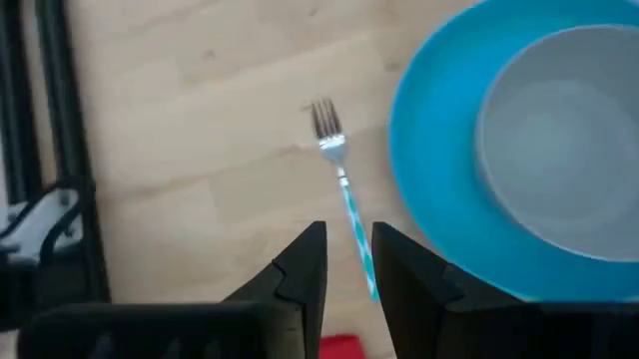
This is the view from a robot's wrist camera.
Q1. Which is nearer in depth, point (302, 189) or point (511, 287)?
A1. point (511, 287)

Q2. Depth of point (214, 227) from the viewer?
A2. 0.294 m

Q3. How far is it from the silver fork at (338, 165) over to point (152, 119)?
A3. 0.192 m

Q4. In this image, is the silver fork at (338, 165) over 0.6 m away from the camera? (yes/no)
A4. no

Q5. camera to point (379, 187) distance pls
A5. 0.283 m

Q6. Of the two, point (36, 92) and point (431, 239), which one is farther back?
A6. point (36, 92)

